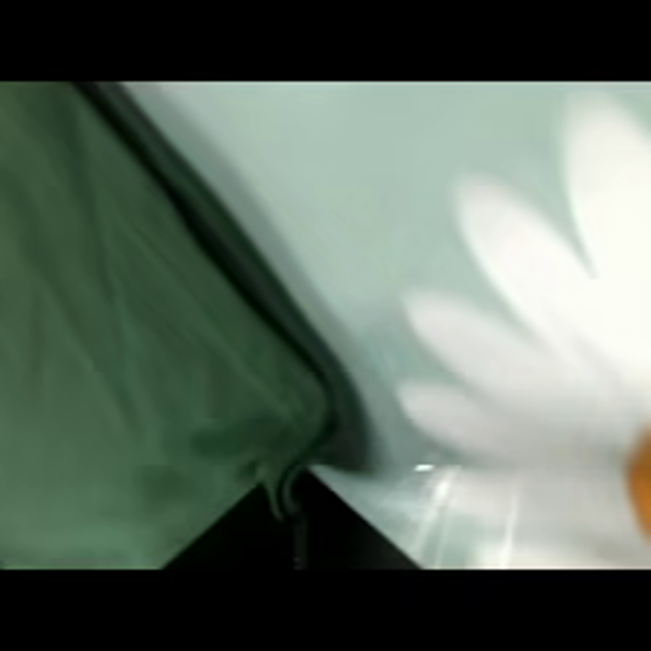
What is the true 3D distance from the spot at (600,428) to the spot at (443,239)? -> 4.7 cm
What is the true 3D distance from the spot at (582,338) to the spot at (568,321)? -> 0.4 cm
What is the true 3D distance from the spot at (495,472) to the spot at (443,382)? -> 2.5 cm
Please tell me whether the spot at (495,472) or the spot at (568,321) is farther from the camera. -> the spot at (495,472)
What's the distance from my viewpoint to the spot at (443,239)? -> 12.0 cm
